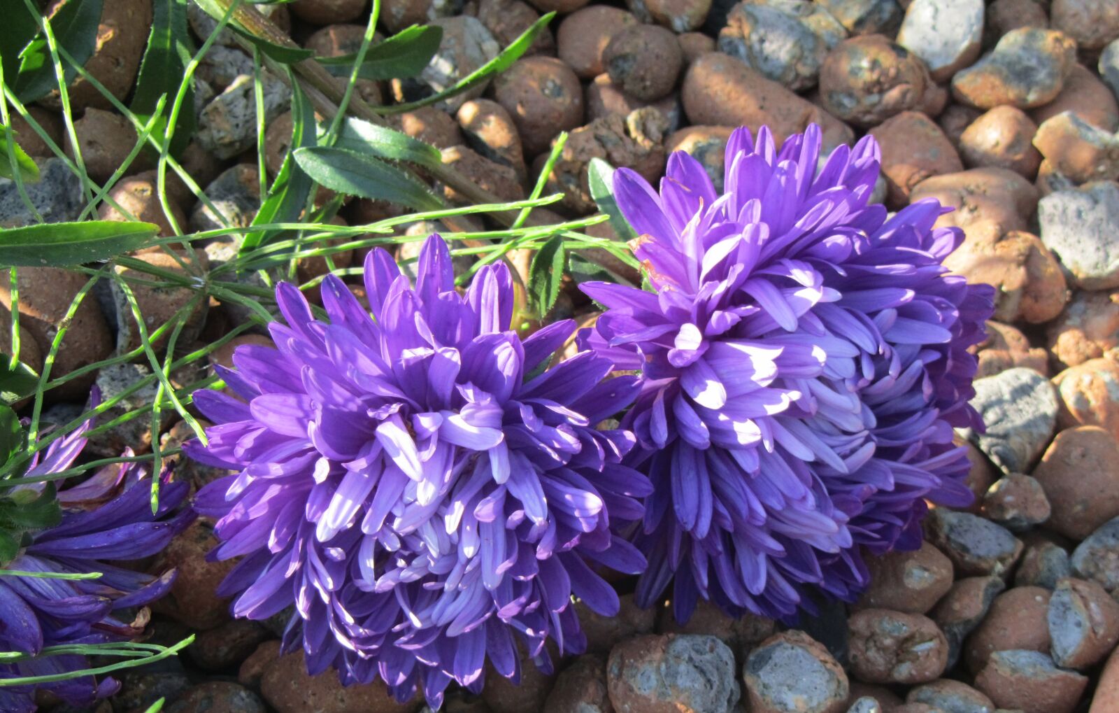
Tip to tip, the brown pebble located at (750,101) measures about 1.8 inches.
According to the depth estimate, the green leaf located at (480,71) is 14.3 inches from the camera.
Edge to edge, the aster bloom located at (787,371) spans 3.7 inches.
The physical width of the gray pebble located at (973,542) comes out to 0.5 inches.
